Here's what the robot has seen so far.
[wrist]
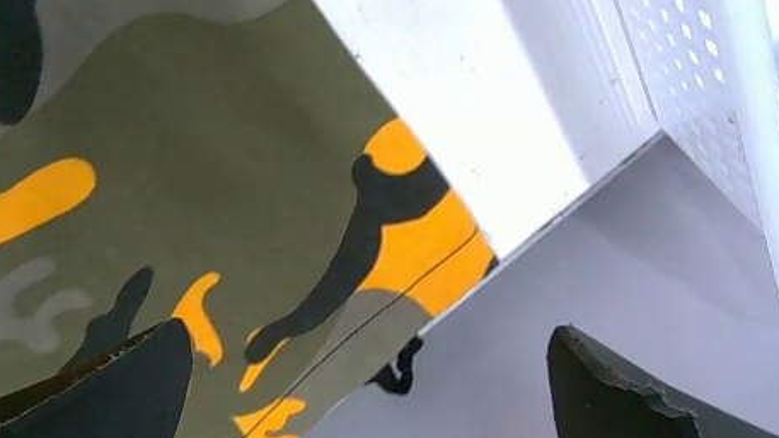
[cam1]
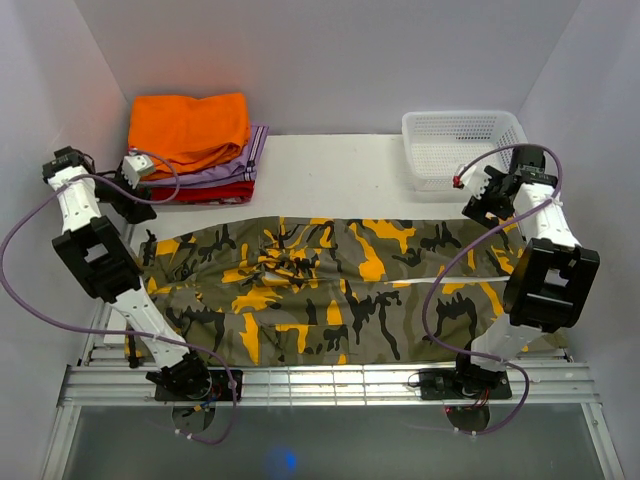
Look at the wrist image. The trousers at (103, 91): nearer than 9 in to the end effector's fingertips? yes
